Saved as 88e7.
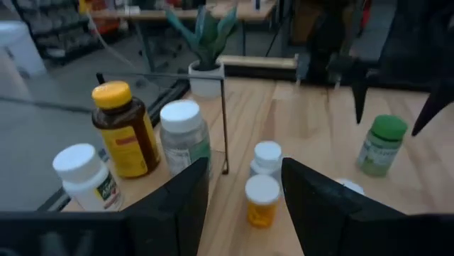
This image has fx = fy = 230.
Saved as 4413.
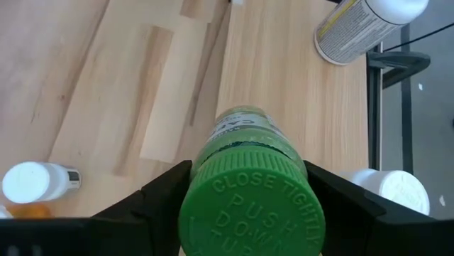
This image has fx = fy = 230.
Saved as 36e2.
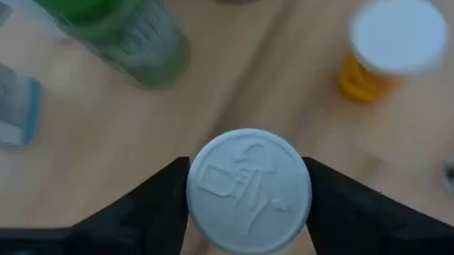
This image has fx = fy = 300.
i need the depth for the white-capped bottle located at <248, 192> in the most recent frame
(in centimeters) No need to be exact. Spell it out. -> nine centimetres
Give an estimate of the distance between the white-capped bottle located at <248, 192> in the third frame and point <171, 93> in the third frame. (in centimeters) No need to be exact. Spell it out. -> twelve centimetres
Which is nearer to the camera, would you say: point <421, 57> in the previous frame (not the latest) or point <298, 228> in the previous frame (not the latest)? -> point <298, 228> in the previous frame (not the latest)
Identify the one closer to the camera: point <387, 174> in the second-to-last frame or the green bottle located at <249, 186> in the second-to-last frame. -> the green bottle located at <249, 186> in the second-to-last frame
